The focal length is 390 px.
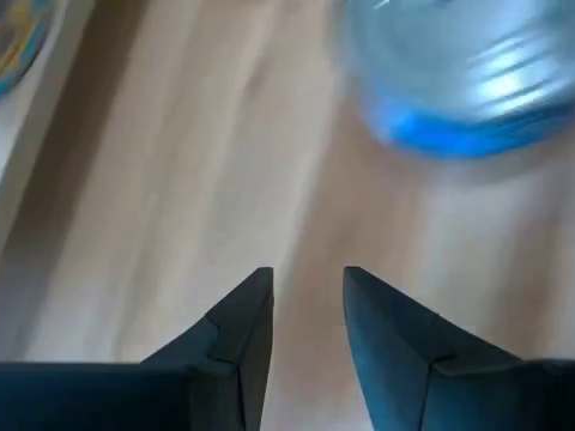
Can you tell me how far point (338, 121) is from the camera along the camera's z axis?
15.7cm

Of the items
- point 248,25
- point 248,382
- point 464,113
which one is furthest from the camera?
point 248,25

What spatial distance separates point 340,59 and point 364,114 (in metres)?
0.028

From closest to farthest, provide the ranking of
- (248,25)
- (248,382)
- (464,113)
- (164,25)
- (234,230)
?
(248,382) < (464,113) < (234,230) < (248,25) < (164,25)

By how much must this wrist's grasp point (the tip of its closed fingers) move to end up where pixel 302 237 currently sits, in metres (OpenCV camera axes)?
(-0.001, -0.011, 0.043)

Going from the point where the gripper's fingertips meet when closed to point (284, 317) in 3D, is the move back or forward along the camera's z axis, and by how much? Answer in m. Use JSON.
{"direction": "forward", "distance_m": 0.039}

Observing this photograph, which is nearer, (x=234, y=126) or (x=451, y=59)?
(x=451, y=59)

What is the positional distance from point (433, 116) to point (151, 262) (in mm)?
131

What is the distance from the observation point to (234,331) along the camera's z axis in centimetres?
6.7

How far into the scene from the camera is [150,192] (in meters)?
0.185

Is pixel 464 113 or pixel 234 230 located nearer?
pixel 464 113

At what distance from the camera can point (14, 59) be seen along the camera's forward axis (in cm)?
16.0

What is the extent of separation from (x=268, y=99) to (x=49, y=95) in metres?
0.097

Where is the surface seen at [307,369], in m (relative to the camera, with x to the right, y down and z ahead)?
(0.007, 0.056, 0.141)

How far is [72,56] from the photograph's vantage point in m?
0.174

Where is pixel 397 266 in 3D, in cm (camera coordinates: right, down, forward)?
(3.8, 1.8, 13.8)

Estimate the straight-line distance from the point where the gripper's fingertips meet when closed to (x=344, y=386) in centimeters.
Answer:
4.9

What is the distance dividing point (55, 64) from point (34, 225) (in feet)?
0.304

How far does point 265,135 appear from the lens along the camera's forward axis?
0.553 ft

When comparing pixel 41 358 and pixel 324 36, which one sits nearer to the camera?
pixel 324 36

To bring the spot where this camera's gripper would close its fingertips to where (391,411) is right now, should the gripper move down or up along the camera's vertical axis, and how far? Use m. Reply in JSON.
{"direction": "down", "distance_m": 0.017}

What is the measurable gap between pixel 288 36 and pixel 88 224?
0.442ft

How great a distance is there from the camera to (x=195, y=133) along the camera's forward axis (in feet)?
0.599

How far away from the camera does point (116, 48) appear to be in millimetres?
215

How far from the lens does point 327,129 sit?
158 millimetres

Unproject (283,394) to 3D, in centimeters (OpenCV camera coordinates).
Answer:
(-0.2, 6.6, 14.2)

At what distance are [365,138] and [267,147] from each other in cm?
4.2
